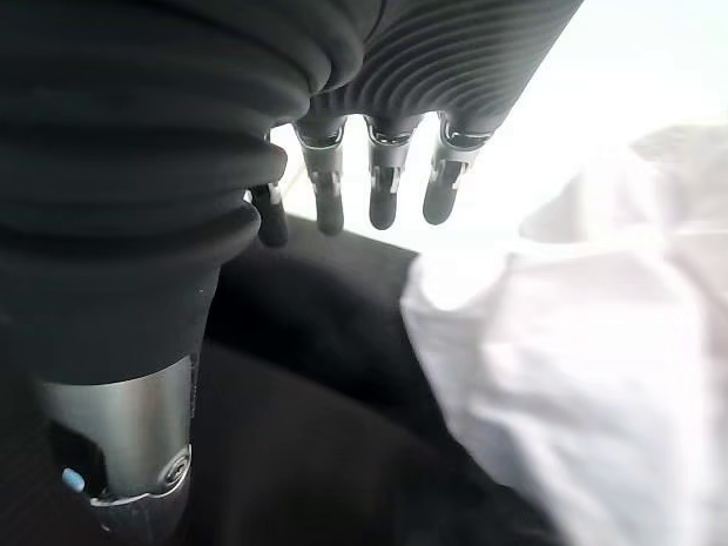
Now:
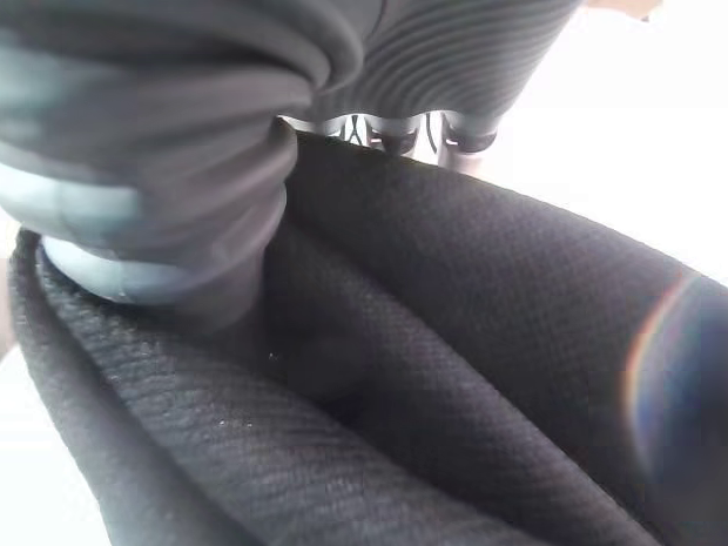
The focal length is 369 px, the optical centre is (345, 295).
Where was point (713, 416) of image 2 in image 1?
out of view
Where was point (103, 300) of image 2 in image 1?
[174, 3]
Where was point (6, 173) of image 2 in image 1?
out of view
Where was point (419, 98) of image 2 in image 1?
on the gripper
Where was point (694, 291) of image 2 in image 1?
out of view
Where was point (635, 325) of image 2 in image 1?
out of view
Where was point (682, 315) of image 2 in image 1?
out of view
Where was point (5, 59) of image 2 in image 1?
out of view
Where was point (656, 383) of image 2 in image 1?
out of view
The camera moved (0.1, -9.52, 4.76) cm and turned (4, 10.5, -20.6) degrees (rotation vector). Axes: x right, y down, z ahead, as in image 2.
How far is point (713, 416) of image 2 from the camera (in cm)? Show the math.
Same point in image 1: out of view, so can't triangulate
Depth ≈ 7.5 cm
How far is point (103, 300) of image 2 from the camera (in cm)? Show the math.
Same point in image 1: (174, 3)
Lens distortion: small
Without the rotation = (174, 3) rotated by (-4, -10.5, 20.6) degrees = (216, -31)
Disparity in y = -31 − 300 = -331 px
Pixels from centre = -31 − 295 = -326 px
Depth = (focal length × move down − pixels from centre × move ahead) ÷ disparity = (369 × (-9.52) − (-326) × 4.76) ÷ (-331) = (-3512.88 − (-1551.76)) ÷ (-331) = -1961.12 ÷ (-331) = 5.9 cm
